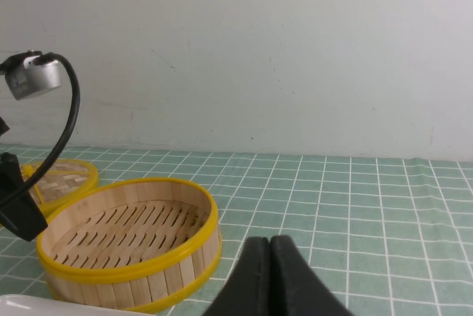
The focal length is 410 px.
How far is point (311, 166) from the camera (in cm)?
81.0
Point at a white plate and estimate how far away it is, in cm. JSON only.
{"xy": [13, 303], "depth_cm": 46.8}
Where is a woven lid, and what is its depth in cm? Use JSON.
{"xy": [69, 179], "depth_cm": 75.1}
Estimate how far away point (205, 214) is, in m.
0.577
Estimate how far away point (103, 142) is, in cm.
99.4
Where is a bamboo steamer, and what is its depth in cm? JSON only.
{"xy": [129, 240], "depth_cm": 55.8}
